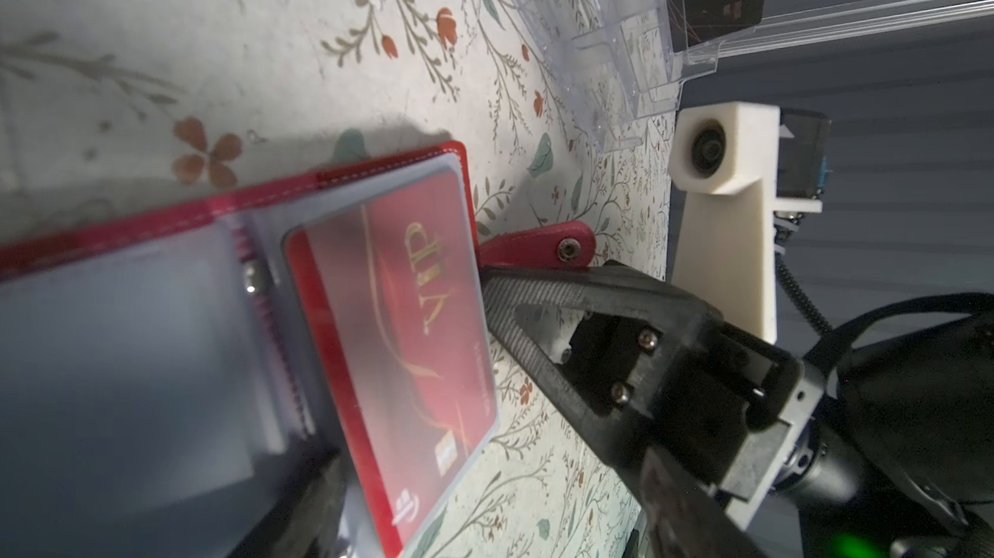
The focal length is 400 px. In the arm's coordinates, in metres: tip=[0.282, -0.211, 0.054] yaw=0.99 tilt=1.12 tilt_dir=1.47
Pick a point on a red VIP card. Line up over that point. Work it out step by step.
Red VIP card: at (383, 264)
Going straight down, the gripper lands at: (418, 444)
Offset right in the image ≈ -0.012 m
Offset up in the image ≈ 0.046 m
Image right, in the arm's axes = (cos(yaw), sin(yaw)) = (cos(0.99), sin(0.99)) = (0.549, 0.836)
Image up, in the arm's axes = (-sin(yaw), cos(yaw)) = (-0.836, 0.549)
Move = offset right × image right + offset up × image up = -0.012 × (0.549, 0.836) + 0.046 × (-0.836, 0.549) = (-0.045, 0.015) m
New position = tip + move = (0.282, -0.211) + (-0.045, 0.015) = (0.237, -0.196) m
Distance to move = √((-0.045)² + 0.015²) = 0.047 m
Lined up before moving (within 0.02 m)? 0.047 ≥ 0.02, so no
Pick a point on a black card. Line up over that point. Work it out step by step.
Black card: at (717, 3)
Going straight down, the gripper lands at: (418, 444)
Offset right in the image ≈ 0.201 m
Offset up in the image ≈ 0.180 m
Image right, in the arm's axes = (cos(yaw), sin(yaw)) = (cos(0.99), sin(0.99)) = (0.549, 0.836)
Image up, in the arm's axes = (-sin(yaw), cos(yaw)) = (-0.836, 0.549)
Move = offset right × image right + offset up × image up = 0.201 × (0.549, 0.836) + 0.180 × (-0.836, 0.549) = (-0.040, 0.267) m
New position = tip + move = (0.282, -0.211) + (-0.040, 0.267) = (0.242, 0.056) m
Distance to move = √((-0.040)² + 0.267²) = 0.270 m
Lined up before moving (within 0.02 m)? 0.270 ≥ 0.02, so no
